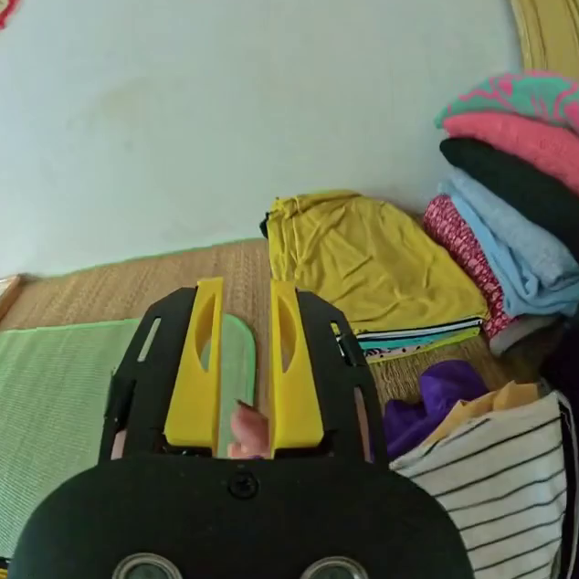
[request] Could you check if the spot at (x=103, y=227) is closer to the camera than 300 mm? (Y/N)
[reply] N
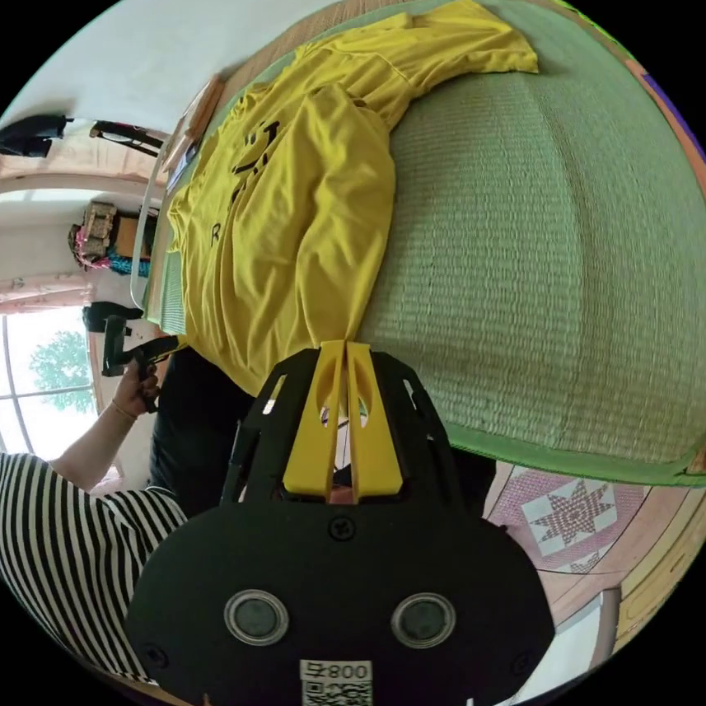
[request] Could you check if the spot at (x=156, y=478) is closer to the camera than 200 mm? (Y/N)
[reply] N
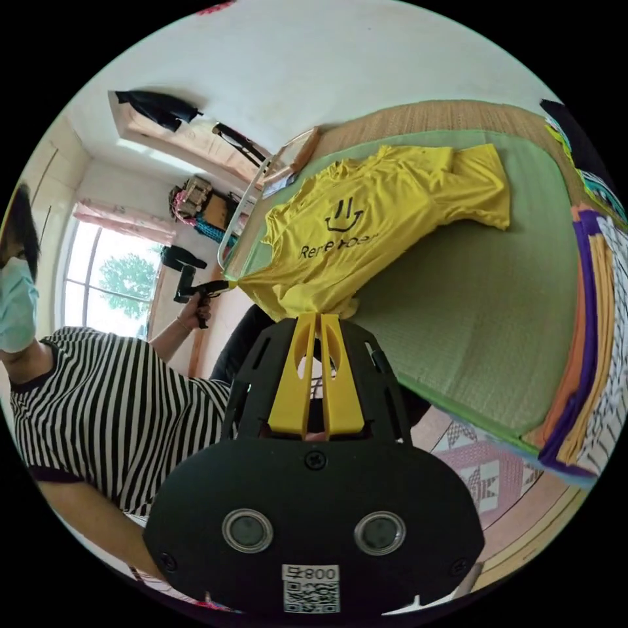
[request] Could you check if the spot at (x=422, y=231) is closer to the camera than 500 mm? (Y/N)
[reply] Y
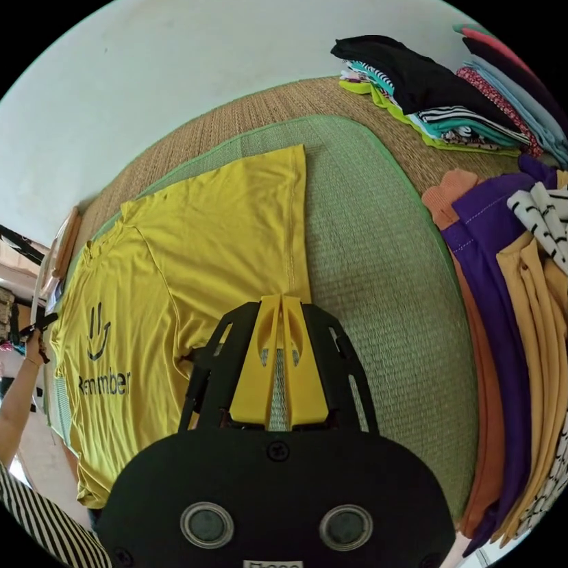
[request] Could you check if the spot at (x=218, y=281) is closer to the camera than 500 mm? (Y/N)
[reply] Y
